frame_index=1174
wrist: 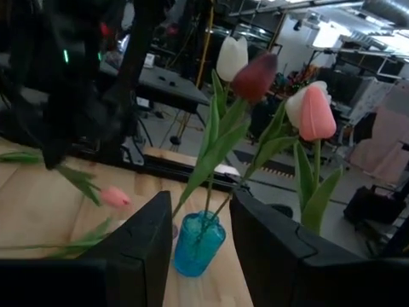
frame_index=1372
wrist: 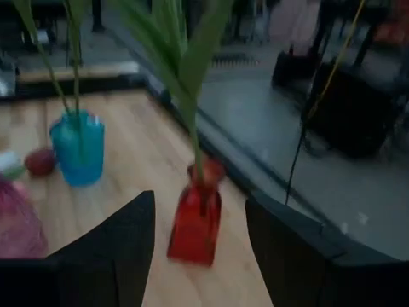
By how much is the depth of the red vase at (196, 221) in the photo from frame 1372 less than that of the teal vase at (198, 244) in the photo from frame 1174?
126 mm.
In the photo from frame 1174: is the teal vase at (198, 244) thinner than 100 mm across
Yes.
